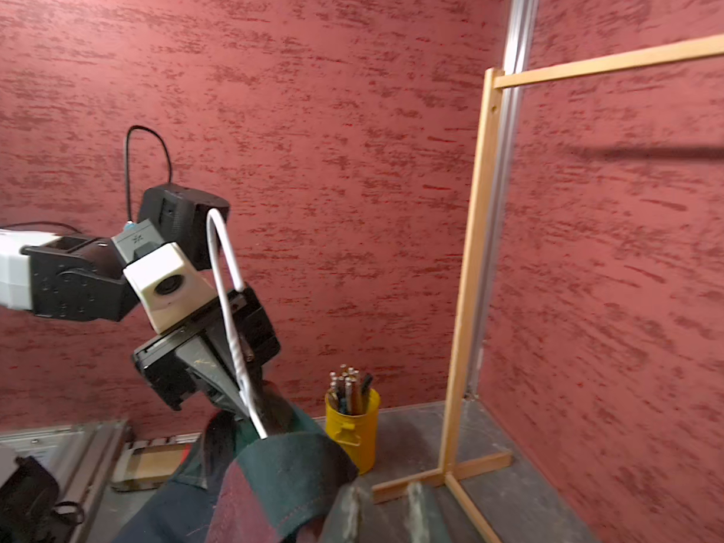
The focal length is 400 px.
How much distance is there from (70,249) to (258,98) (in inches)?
16.43

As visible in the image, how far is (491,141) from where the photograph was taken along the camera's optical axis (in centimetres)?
53.4

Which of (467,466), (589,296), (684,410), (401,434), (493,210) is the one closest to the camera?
(684,410)

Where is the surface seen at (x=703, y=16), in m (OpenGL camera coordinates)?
(0.397, 0.275, -0.449)

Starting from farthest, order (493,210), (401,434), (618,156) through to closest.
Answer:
(493,210)
(401,434)
(618,156)

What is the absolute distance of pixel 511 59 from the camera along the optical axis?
75.8 cm

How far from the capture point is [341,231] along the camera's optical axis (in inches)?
30.78

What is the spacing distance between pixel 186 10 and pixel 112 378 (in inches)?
23.45

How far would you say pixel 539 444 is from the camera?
72.2cm

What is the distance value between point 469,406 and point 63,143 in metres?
0.87

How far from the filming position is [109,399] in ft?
2.48

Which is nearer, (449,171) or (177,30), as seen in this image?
(177,30)

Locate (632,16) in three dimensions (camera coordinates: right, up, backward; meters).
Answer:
(0.374, 0.325, -0.537)

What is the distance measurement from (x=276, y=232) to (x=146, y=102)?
0.27 metres

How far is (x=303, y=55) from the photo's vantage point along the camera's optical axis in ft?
2.25

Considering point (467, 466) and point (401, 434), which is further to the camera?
point (401, 434)

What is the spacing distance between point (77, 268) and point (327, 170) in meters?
0.47

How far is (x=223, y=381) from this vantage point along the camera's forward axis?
287mm

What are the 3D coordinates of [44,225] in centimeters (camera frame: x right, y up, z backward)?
(-50.0, 6.7, -65.6)

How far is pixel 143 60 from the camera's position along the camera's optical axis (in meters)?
0.63

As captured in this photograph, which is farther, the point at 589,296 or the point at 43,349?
the point at 43,349

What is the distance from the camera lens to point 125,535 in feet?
1.07

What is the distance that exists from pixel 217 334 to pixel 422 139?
0.59 m
